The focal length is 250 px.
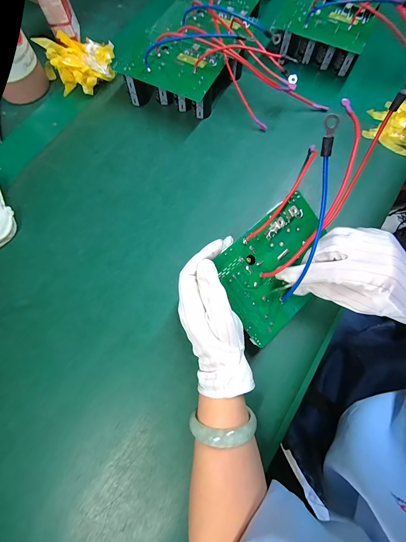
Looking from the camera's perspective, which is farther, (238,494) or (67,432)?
(67,432)

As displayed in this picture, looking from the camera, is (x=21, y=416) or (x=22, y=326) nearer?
(x=21, y=416)

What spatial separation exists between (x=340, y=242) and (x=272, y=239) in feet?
0.243

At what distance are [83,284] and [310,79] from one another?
20.87 inches

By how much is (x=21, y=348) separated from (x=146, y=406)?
7.01 inches

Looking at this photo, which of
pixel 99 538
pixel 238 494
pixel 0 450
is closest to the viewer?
pixel 238 494

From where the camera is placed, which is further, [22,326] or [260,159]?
[260,159]

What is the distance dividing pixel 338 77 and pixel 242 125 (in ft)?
0.736

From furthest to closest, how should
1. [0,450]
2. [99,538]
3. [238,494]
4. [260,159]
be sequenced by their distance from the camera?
[260,159] → [0,450] → [99,538] → [238,494]

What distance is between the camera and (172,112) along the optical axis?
0.446 m

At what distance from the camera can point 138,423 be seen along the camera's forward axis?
0.305m

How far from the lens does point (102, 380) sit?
318 millimetres

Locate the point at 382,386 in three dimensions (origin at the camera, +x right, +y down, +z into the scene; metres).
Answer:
(0.253, 0.163, 0.357)

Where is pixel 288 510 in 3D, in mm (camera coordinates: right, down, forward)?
(70, 195, 207)

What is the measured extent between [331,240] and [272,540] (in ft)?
0.798

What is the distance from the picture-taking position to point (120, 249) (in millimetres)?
371

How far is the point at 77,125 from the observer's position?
1.418ft

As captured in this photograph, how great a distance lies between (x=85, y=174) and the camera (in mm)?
398

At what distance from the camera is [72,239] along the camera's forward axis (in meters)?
0.372

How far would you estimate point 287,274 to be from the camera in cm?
26.4

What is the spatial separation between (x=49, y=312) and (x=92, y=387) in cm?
11.4

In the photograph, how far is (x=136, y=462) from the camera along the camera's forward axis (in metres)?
0.290

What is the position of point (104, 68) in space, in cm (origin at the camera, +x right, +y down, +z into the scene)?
(-16.5, -33.9, 42.5)
